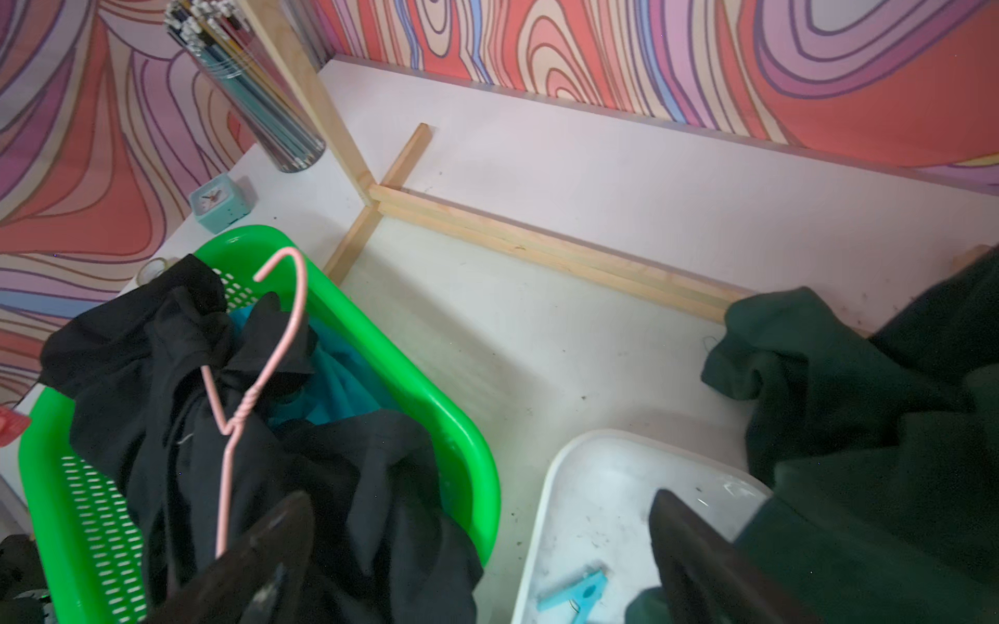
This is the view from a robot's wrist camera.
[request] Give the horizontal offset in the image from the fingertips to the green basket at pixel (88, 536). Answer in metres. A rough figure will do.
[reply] Left: 0.30 metres
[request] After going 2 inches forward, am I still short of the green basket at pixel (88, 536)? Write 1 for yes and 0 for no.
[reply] 1
